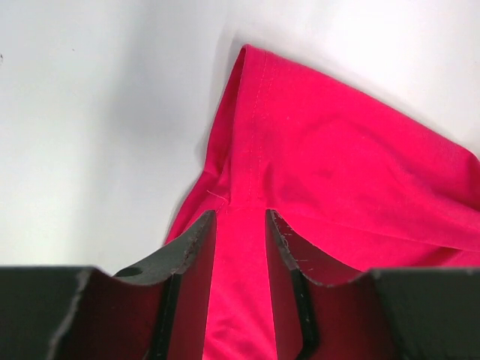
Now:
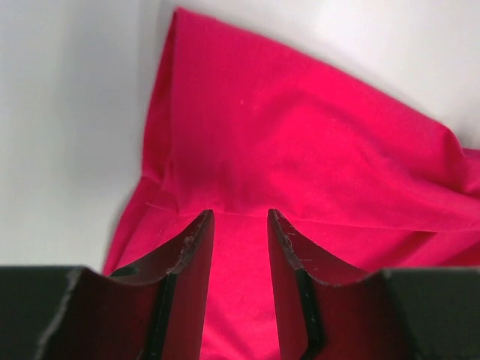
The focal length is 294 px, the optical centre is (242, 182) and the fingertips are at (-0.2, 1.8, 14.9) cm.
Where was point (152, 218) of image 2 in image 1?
[209, 205]
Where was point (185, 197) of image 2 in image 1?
[236, 190]
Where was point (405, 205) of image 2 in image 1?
[428, 220]
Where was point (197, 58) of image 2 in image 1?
[257, 82]
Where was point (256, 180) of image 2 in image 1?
[295, 182]
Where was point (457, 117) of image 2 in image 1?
out of view
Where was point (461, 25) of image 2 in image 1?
out of view
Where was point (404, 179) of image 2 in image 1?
[428, 195]
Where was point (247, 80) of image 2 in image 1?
[294, 101]
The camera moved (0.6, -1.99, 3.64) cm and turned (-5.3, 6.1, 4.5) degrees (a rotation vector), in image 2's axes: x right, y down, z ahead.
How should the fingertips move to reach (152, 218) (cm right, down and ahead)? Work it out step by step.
Same point in image 1: (209, 205)
Lens distortion: small
Corrected for the turn = (209, 205) rotated by (5.3, -6.1, -4.5) degrees = (178, 182)
Parallax in y = 182 - 218 = -36 px
Pixels from centre = 182 - 182 = 0 px
Depth = (focal length × move down - pixels from centre × move ahead) / parallax = (294 × (-1.99) - 0 × 3.64) / (-36) = (-585.06 - 0) / (-36) = -585.06 / (-36) = 16.3 cm
Right of the camera = (x - centre x) × depth / focal length = (152 - 242) × 16.3 / 294 = -5.0 cm
Down from the camera = (y - centre y) × depth / focal length = (218 - 182) × 16.3 / 294 = 2.0 cm
Offset = (right, down, depth) - fingertips = (-5.0, 2.0, 16.3) - (-0.2, 1.8, 14.9) = (-4.8, 0.2, 1.4) cm
Between the fingers? maybe
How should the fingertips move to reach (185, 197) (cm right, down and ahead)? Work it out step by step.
Same point in image 1: (236, 190)
Lens distortion: small
Corrected for the turn = (236, 190) rotated by (5.3, -6.1, -4.5) degrees = (204, 164)
Parallax in y = 164 - 197 = -33 px
Pixels from centre = 164 - 182 = -18 px
Depth = (focal length × move down - pixels from centre × move ahead) / parallax = (294 × (-1.99) - (-18) × 3.64) / (-33) = (-585.06 - (-65.52)) / (-33) = -519.54 / (-33) = 15.7 cm
Right of the camera = (x - centre x) × depth / focal length = (185 - 242) × 15.7 / 294 = -3.0 cm
Down from the camera = (y - centre y) × depth / focal length = (197 - 182) × 15.7 / 294 = 0.8 cm
Offset = (right, down, depth) - fingertips = (-3.0, 0.8, 15.7) - (-0.2, 1.8, 14.9) = (-2.8, -1.0, 0.8) cm
Between the fingers? maybe
